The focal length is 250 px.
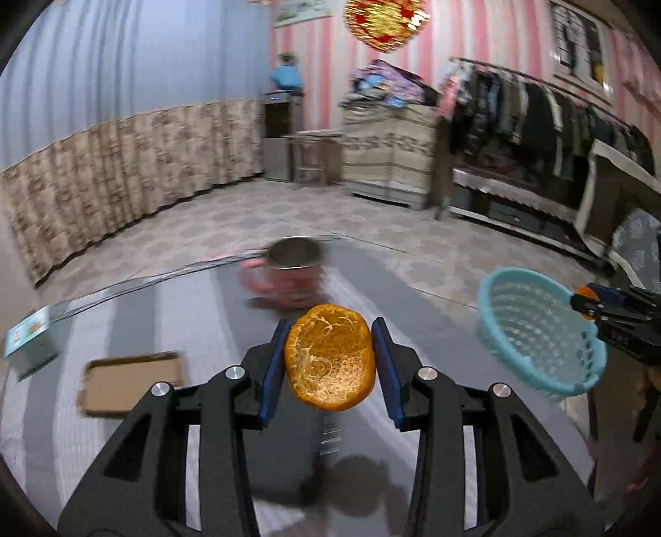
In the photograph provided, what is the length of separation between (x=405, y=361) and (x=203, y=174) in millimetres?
2712

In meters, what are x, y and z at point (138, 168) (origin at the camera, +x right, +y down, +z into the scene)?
(-1.642, -0.804, 1.617)

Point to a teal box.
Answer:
(31, 343)

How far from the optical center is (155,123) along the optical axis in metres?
1.583

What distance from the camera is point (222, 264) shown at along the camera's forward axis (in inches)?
14.68

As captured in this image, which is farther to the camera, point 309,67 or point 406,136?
point 309,67

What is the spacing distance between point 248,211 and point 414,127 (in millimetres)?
1442

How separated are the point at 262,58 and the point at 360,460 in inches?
131.12

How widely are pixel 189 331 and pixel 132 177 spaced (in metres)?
2.164

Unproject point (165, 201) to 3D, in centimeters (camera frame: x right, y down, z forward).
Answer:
(-154.8, -57.7, 199.3)

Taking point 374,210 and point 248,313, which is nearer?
point 248,313

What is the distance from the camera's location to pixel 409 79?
64.40 inches

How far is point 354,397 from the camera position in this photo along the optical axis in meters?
0.088

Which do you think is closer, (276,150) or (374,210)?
(374,210)

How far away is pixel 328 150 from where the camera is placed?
2.398 m

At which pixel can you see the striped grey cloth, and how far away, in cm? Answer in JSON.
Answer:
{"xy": [174, 314], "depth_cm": 27.8}

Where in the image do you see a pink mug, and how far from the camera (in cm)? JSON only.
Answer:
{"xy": [289, 273], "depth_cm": 26.3}

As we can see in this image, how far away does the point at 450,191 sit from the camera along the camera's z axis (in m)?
1.950

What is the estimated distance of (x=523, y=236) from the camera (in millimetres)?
1673

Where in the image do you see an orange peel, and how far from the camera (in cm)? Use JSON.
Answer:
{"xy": [331, 357], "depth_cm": 10.0}

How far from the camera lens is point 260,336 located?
0.263m

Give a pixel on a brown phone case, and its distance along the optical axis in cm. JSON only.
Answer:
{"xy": [128, 382], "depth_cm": 18.2}
